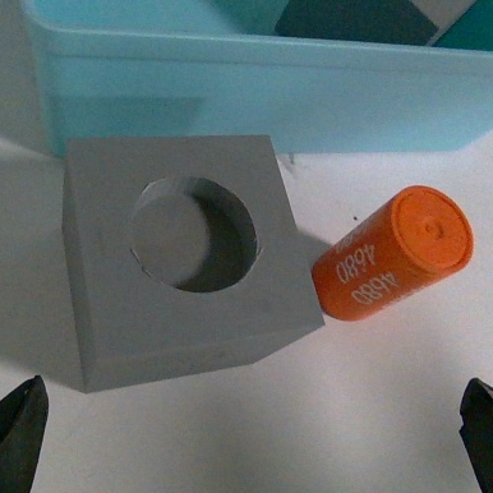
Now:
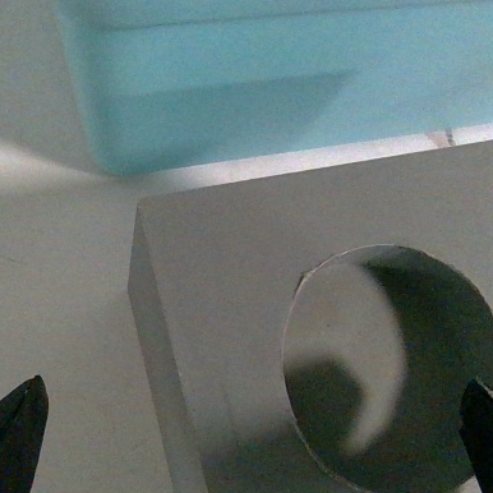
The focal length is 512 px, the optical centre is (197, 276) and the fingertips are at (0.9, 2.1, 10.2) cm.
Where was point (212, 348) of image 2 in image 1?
[95, 209]
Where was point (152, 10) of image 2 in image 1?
[84, 48]
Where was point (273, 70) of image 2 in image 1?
[157, 92]
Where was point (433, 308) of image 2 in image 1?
[228, 222]
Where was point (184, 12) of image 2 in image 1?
[103, 51]
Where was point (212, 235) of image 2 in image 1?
[103, 157]
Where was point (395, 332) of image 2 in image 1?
[205, 234]
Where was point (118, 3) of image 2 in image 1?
[64, 42]
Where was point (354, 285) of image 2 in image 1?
[184, 205]
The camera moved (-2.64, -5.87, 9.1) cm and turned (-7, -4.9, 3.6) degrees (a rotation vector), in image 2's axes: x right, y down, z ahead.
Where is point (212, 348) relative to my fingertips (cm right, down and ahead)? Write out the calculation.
Match in image 1: (95, 209)
Lens distortion: small
With the camera's turn undone = (95, 209) rotated by (7, 4.9, -3.6) degrees = (132, 151)
Disparity in y = 151 − 348 = -197 px
Pixels from centre = 151 − 276 = -125 px
Depth = (focal length × move down − pixels from centre × move ahead) / disparity = (512 × (-5.87) − (-125) × 9.1) / (-197) = (-3005.44 − (-1137.5)) / (-197) = -1867.94 / (-197) = 9.5 cm
Right of the camera = (x − centre x) × depth / focal length = (212 − 197) × 9.5 / 512 = 0.3 cm
Down from the camera = (y − centre y) × depth / focal length = (348 − 276) × 9.5 / 512 = 1.3 cm
From the fingertips = (right, down, depth) − fingertips = (0.3, 1.3, 9.5) − (0.9, 2.1, 10.2) = (-0.6, -0.8, -0.7) cm
Between the fingers? maybe
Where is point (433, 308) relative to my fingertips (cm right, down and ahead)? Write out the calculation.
Match in image 1: (228, 222)
Lens distortion: small
With the camera's turn undone = (228, 222) rotated by (7, 4.9, -3.6) degrees = (268, 154)
Disparity in x = 268 − 433 = -165 px
Pixels from centre = 268 − 197 = 71 px
Depth = (focal length × move right − pixels from centre × move ahead) / disparity = (512 × (-2.64) − 71 × 9.1) / (-165) = (-1351.68 − 646.1) / (-165) = -1997.78 / (-165) = 12.1 cm
Right of the camera = (x − centre x) × depth / focal length = (433 − 197) × 12.1 / 512 = 5.6 cm
Down from the camera = (y − centre y) × depth / focal length = (308 − 276) × 12.1 / 512 = 0.8 cm
From the fingertips = (right, down, depth) − fingertips = (5.6, 0.8, 12.1) − (0.9, 2.1, 10.2) = (4.7, -1.3, 1.9) cm
Between the fingers? no
